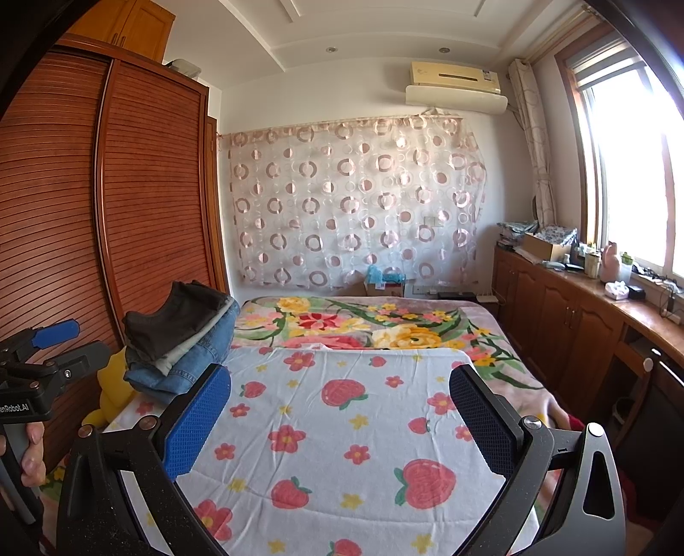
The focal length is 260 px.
- Has pixel column 134, row 238 got more than 0.56 metres of space between it and the camera?
[a] Yes
[b] No
- [a] Yes
- I'd like to know how much farther pixel column 296, row 140 is than pixel column 547, row 188 from where the camera is.
[a] 0.54 metres
[b] 0.90 metres
- [a] 0.54 metres
- Any idea how far pixel column 515, row 335 is from pixel column 162, row 406?
[a] 3.20 metres
[b] 0.83 metres
[c] 1.31 metres
[d] 2.04 metres
- [d] 2.04 metres
- how far apart pixel column 134, row 238 and pixel column 296, row 140
[a] 2.26 metres
[b] 1.61 metres
- [b] 1.61 metres
